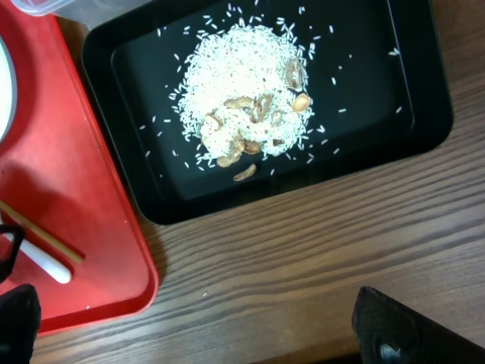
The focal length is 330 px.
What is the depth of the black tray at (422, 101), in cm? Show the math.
Actual size ≈ 27.6 cm
Edges: (105, 128), (436, 35)
Size in pixels = √((436 - 105)² + (128 - 35)²) = 344 px
Depth = focal length × actual size / size in pixels = 330 × 27.6 / 344 = 26.5 cm
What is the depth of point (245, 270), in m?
0.350
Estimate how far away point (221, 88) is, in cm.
30.5
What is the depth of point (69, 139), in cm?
34.6
